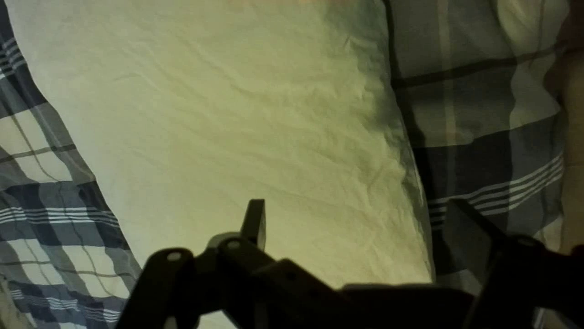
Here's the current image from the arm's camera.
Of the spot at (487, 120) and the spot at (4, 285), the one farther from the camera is the spot at (4, 285).
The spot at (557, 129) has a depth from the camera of 35.1 cm.
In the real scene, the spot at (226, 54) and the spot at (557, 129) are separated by 34.6 cm, point to point.
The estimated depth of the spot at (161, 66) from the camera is 32.7 cm.
